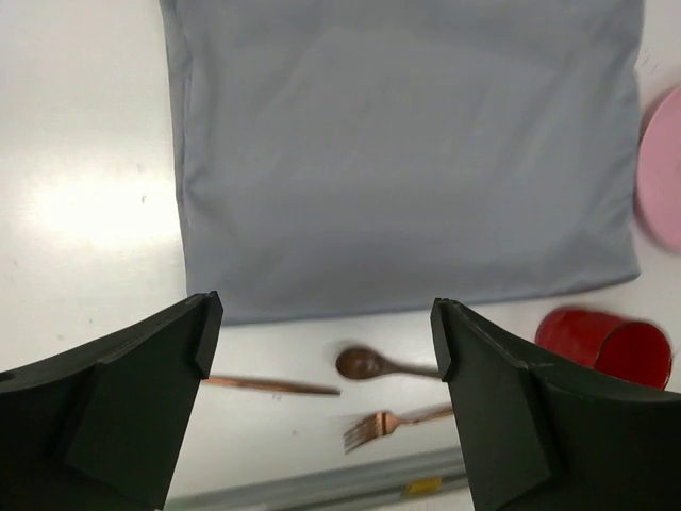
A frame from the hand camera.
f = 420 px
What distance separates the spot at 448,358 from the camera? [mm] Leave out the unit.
136
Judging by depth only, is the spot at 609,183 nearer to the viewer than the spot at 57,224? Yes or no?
no
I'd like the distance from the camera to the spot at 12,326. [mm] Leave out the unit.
334
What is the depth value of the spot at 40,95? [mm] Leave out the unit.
321
